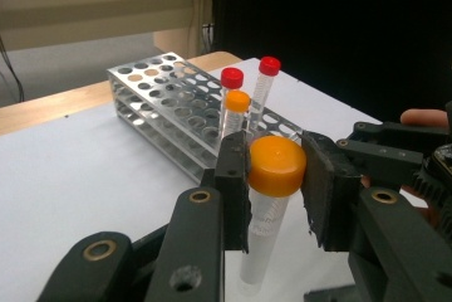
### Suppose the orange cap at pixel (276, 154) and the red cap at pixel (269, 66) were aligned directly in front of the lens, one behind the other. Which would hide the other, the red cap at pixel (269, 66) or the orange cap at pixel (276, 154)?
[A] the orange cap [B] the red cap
[A]

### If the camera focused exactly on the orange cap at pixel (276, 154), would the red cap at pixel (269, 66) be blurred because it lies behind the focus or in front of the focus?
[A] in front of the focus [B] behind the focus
[B]

